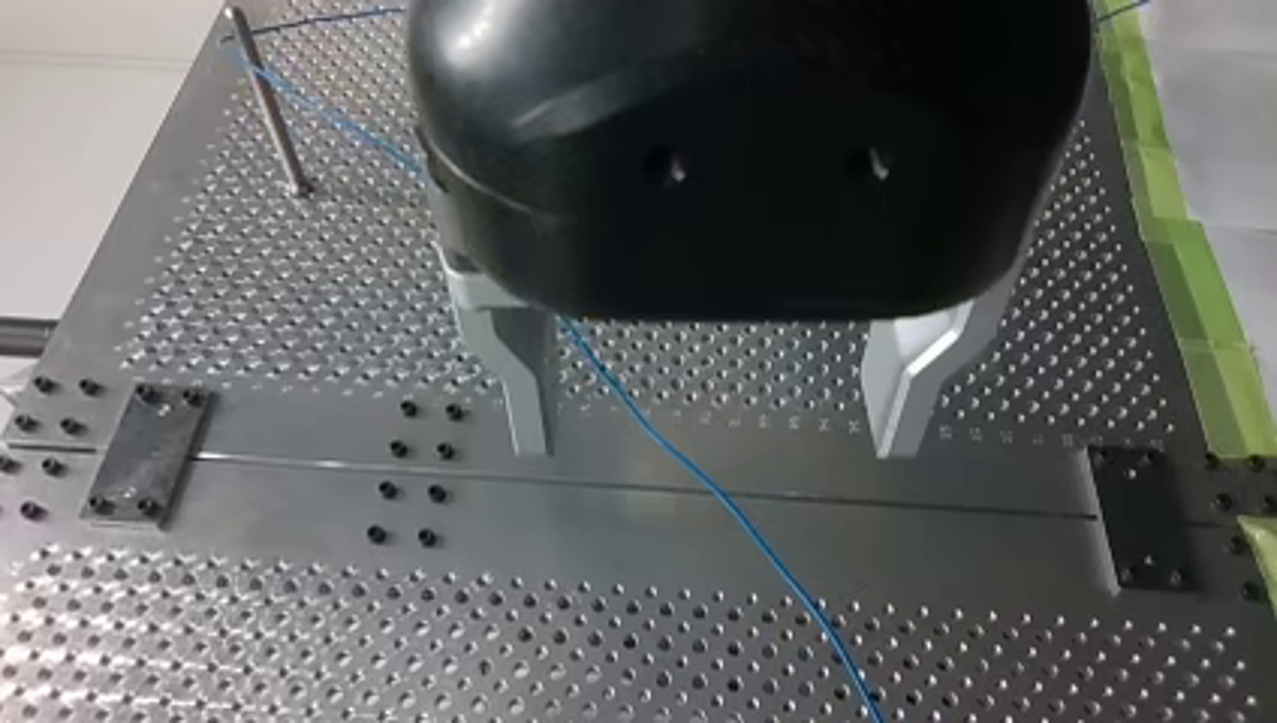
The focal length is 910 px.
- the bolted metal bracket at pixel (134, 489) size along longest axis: 9.7 centimeters
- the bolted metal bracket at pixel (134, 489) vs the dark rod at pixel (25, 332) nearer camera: the bolted metal bracket
